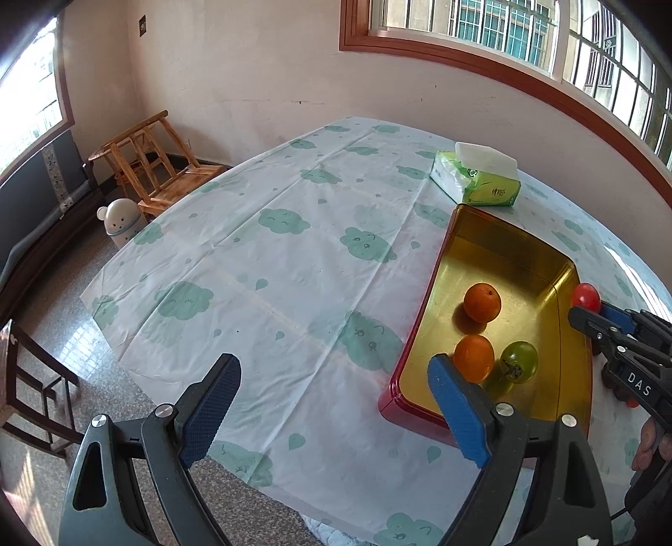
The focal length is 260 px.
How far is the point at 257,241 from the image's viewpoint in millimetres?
280

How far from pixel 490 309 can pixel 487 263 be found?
9.6 cm

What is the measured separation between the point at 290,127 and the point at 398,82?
0.556 metres

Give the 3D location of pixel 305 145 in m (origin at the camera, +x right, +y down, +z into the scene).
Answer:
(-0.058, -0.279, 0.463)

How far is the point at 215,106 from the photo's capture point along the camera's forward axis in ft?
3.764

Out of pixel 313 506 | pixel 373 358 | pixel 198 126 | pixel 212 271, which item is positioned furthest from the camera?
pixel 198 126

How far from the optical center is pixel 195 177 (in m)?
1.029

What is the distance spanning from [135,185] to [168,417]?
120.7cm

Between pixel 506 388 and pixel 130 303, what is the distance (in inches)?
15.06

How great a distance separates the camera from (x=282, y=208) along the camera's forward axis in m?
0.319

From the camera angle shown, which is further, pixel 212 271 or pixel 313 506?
pixel 212 271

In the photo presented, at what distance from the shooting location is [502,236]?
10.11 inches

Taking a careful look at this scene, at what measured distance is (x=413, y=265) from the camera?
0.861 feet

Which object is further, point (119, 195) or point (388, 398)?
point (119, 195)

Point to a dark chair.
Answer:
[25,387]

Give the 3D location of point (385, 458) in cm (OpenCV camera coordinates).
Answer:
(3.6, 12.0, 14.9)

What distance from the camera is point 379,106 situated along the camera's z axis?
771 mm

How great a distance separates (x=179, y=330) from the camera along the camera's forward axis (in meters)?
0.205

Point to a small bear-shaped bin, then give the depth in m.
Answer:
(121, 221), 0.904 m
